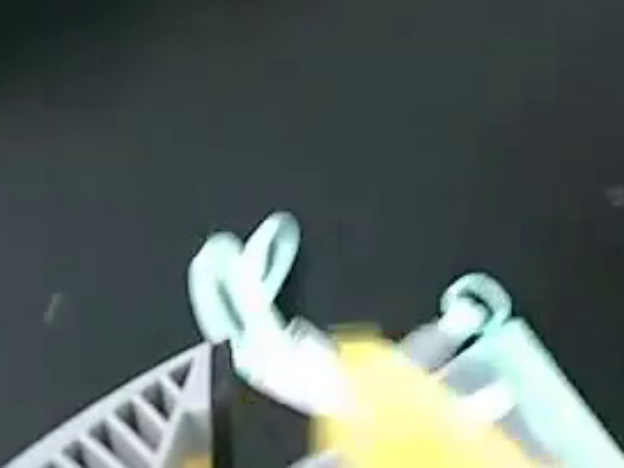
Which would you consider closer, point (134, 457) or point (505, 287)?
point (134, 457)

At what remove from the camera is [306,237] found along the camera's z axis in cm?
42.5

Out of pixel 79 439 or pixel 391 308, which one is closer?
pixel 79 439

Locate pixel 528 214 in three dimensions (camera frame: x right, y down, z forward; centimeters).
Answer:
(8.9, -0.8, 42.5)

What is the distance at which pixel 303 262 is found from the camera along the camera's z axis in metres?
0.419

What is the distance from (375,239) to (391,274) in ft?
0.055

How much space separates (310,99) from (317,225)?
0.208ft

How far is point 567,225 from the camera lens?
1.382ft

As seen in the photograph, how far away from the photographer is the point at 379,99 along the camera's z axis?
454mm

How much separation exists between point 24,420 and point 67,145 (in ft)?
0.404

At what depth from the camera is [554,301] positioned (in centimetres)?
40.6

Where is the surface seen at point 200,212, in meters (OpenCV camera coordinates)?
(-0.047, -0.009, 0.433)

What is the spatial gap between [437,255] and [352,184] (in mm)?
48

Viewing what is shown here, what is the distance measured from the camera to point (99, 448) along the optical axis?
114 mm

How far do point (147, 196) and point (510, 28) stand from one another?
17.9 centimetres

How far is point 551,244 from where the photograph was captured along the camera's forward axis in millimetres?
418

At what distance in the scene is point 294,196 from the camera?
1.424 feet

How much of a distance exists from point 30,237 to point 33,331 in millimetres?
43

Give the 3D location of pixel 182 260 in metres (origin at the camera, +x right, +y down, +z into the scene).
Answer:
(-0.053, 0.011, 0.422)

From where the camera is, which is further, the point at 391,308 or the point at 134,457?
the point at 391,308

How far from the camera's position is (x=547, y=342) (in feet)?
1.309
